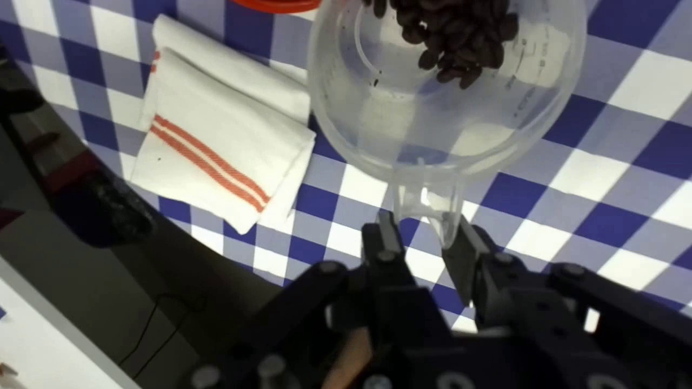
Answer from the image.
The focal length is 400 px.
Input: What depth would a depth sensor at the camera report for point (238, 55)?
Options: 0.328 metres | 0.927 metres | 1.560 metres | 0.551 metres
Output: 0.328 metres
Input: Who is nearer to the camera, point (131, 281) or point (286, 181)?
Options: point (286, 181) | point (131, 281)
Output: point (286, 181)
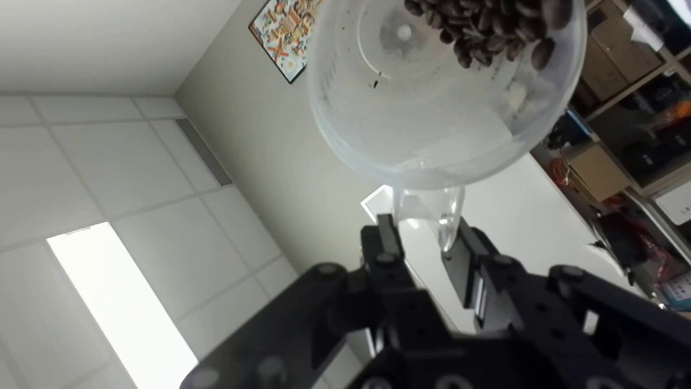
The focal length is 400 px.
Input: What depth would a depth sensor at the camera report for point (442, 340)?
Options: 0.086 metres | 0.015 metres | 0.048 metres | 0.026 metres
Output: 0.086 metres
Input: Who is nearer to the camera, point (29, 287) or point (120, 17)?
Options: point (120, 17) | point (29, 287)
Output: point (29, 287)
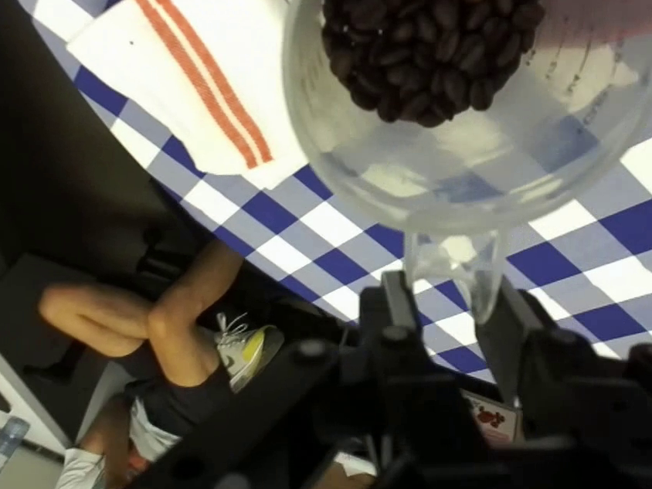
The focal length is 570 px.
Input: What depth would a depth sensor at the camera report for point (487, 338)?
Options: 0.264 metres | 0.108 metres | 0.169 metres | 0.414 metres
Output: 0.169 metres
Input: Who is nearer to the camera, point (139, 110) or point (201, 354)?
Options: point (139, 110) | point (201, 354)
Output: point (139, 110)
